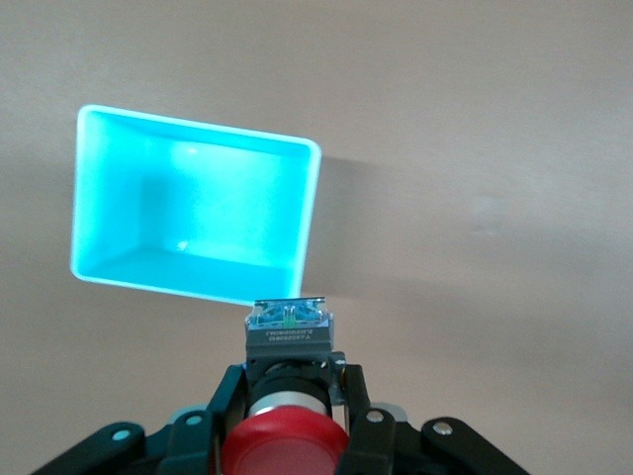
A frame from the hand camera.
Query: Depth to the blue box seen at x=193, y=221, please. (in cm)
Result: 30.9 cm
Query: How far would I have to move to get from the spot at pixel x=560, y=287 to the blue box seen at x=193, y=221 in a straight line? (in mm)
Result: 308 mm
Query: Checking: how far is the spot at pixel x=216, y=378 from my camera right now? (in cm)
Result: 33.4 cm
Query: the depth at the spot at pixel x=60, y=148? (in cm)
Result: 29.8 cm
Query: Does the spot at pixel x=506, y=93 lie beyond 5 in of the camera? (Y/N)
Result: Y
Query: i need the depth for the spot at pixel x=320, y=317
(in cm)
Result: 15.6 cm
